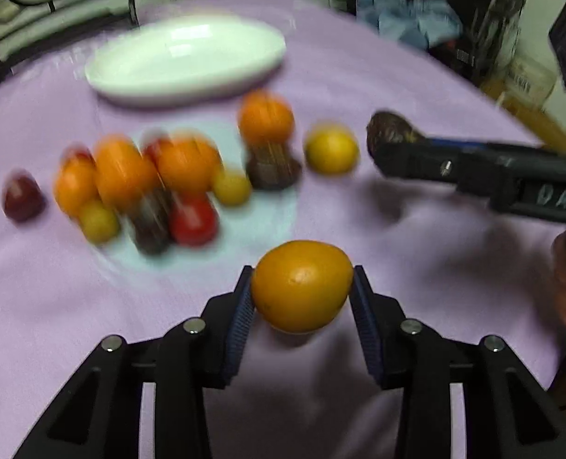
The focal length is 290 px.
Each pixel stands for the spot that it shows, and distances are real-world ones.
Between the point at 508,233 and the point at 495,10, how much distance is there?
1305 millimetres

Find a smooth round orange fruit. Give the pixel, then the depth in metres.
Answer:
(302, 285), 0.097 metres

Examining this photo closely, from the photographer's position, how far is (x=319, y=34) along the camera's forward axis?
0.394m

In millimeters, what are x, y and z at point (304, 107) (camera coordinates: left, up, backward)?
(-20, 120, -263)

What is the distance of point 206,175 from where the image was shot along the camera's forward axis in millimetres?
175

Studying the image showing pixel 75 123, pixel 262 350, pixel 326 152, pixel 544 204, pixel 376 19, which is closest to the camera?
pixel 544 204

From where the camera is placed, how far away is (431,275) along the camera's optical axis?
0.164m

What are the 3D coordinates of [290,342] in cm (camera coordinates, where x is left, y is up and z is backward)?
(-0.3, -5.9, -14.0)

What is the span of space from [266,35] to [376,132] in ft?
0.966

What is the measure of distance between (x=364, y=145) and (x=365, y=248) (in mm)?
104

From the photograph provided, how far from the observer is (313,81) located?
296 millimetres

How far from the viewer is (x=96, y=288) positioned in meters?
0.143

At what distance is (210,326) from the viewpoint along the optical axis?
0.081 metres

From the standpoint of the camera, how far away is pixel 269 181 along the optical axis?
0.182 metres

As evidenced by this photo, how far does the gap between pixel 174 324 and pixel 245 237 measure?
0.069 m

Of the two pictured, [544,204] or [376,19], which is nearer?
[544,204]

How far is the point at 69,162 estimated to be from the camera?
160 millimetres

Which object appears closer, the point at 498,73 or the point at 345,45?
the point at 345,45
